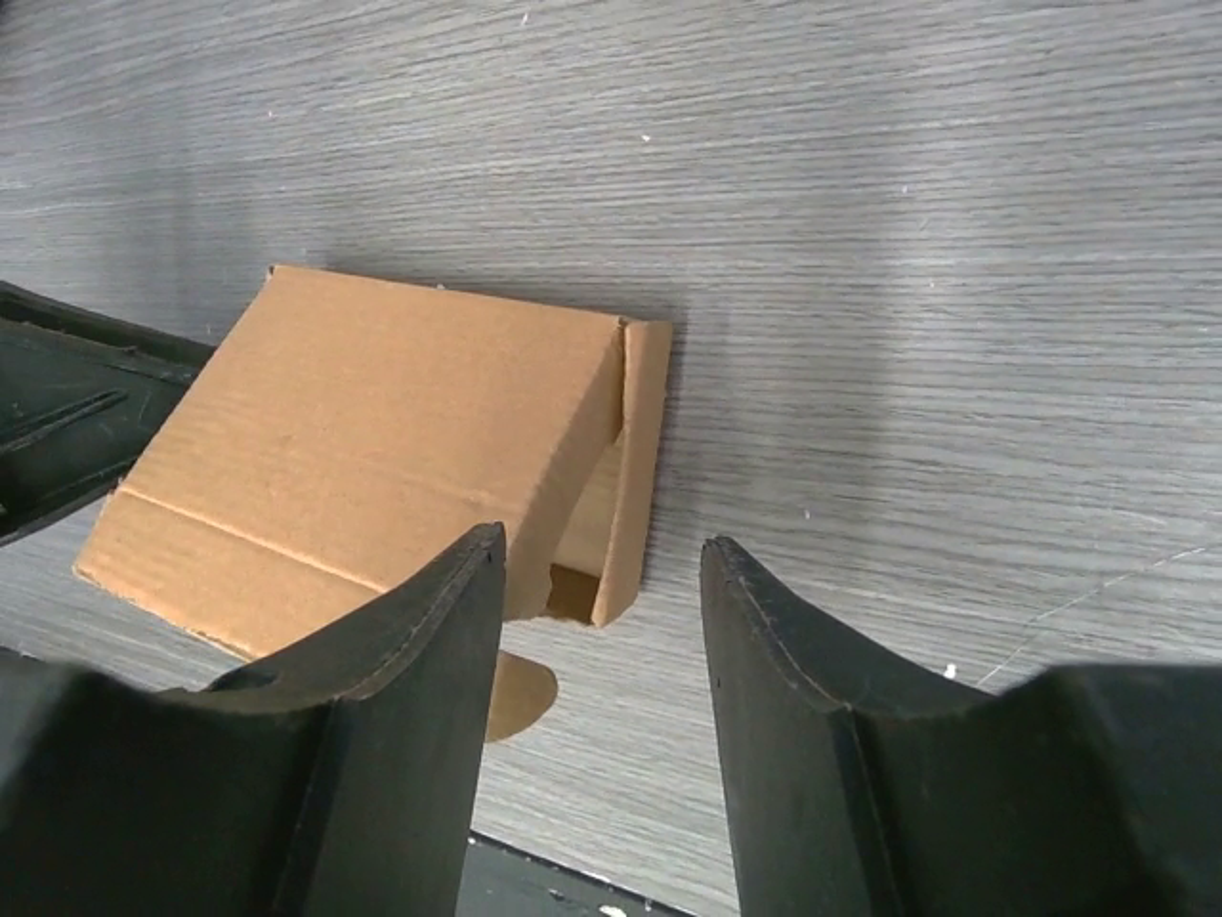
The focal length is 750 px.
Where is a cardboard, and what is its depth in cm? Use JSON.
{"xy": [367, 419], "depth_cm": 19.0}
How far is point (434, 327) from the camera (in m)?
0.20
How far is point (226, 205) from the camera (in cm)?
27.6
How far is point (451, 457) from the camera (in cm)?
17.7
